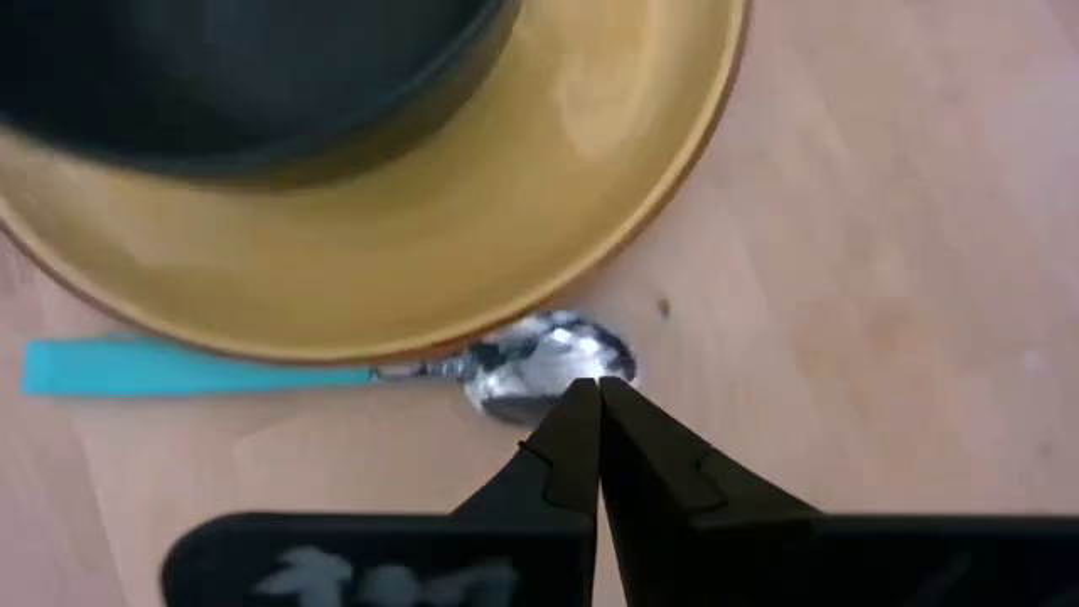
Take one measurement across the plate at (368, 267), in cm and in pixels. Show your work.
Actual size ≈ 20.3 cm
Edge pixels: (67, 284), (716, 115)
Size in pixels = √((716 - 67)² + (284 - 115)²) = 671 px
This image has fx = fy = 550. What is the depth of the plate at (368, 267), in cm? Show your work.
Depth = focal length × actual size / size in pixels = 550 × 20.3 / 671 = 16.6 cm
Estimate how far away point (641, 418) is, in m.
0.084
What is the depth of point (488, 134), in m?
0.186
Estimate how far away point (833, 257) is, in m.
0.189
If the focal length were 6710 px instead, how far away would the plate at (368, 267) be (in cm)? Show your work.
Depth = focal length × actual size / size in pixels = 6710 × 20.3 / 671 = 203.0 cm
